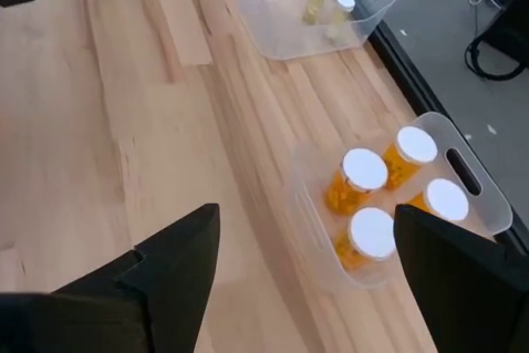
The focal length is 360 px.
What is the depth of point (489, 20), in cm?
243.1
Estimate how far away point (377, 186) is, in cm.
33.3
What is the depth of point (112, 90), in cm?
41.0
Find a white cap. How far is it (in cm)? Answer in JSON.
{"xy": [372, 238], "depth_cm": 31.2}
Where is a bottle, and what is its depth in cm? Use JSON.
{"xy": [344, 0], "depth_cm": 49.3}
